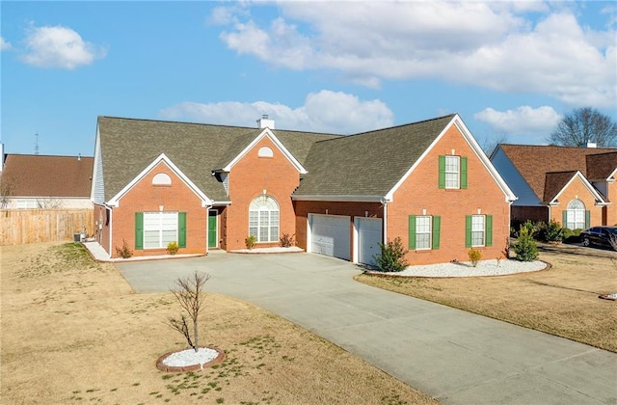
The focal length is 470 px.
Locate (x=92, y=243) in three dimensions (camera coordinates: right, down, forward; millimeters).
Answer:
(-13784, 2609, 29766)

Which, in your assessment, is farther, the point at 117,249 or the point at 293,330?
the point at 117,249

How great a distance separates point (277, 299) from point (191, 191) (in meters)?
11.9

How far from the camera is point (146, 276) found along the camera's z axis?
19.0 metres

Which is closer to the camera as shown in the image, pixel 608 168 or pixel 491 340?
pixel 491 340

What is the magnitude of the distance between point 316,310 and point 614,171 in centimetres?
3324

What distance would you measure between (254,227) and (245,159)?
401 centimetres

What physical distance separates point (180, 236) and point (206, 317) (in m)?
12.9

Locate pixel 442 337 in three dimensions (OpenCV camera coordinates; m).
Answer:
(3.13, 3.17, 10.95)

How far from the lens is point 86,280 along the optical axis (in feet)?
59.2

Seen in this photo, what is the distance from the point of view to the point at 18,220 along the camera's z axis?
100 ft

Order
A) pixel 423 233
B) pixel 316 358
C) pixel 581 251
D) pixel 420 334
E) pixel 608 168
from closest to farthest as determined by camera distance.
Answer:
pixel 316 358 < pixel 420 334 < pixel 423 233 < pixel 581 251 < pixel 608 168

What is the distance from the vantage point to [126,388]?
807 centimetres

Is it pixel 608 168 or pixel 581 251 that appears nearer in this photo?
pixel 581 251

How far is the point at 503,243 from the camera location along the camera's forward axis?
2431cm

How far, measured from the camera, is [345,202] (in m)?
23.5

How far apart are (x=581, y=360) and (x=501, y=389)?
105 inches

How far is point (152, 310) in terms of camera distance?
44.0ft

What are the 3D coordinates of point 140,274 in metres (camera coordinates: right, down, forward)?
(-6.99, 2.98, 19.41)

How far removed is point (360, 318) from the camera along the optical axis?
12.6 meters

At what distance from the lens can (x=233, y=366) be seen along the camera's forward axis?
29.8ft

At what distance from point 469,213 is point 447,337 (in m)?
13.2

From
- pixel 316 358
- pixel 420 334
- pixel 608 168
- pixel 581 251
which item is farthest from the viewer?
pixel 608 168
